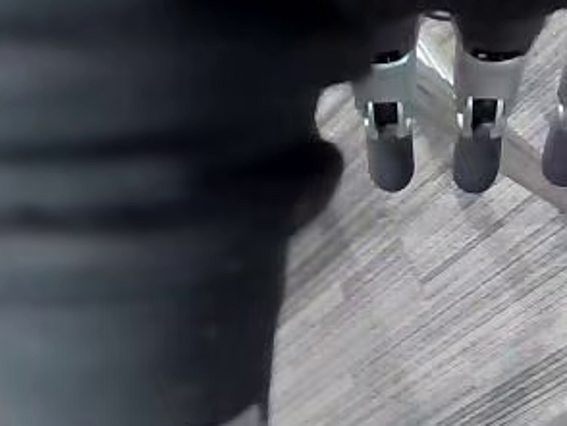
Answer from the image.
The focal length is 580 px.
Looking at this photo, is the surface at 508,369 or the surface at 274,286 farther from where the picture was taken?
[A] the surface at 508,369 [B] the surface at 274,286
A

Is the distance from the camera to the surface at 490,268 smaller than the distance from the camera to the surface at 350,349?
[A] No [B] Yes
B

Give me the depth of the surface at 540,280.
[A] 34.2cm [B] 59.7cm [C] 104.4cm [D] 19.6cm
B

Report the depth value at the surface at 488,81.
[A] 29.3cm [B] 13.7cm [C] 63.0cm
B

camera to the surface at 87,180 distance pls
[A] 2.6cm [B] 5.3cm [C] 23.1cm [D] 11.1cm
B

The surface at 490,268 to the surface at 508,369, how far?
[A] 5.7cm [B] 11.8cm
B

